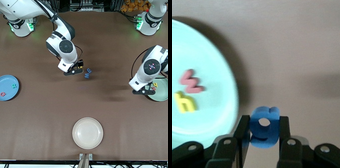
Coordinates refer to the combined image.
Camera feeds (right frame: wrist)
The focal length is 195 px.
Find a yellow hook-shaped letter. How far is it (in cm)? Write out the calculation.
Location: (185, 102)
Edges: (181, 91), (189, 111)
Size in pixels = sqrt((189 - 181)^2 + (111 - 91)^2) = 22 px
True size: about 3.2 cm
Distance from the camera = focal length * true size / size in pixels = 195 * 3.2 / 22 = 28.4 cm
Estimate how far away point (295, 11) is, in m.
0.228
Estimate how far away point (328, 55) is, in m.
0.236
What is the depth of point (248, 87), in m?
0.266
